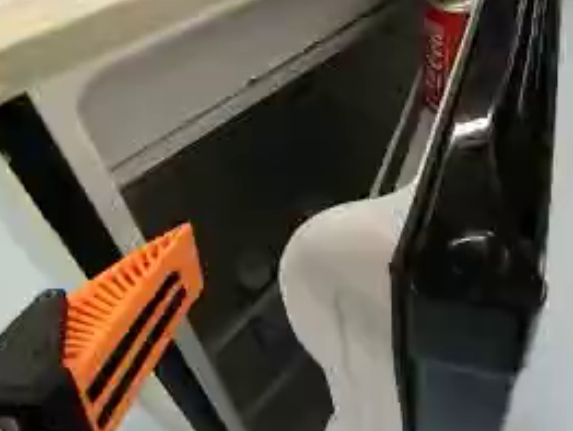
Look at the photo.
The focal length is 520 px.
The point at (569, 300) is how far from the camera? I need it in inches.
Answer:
37.3
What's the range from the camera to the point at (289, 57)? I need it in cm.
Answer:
45.2
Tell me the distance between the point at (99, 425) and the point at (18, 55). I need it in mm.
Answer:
159
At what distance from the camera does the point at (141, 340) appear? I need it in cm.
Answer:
16.2
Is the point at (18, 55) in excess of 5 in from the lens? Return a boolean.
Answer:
True
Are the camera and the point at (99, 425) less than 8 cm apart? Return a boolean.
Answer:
False
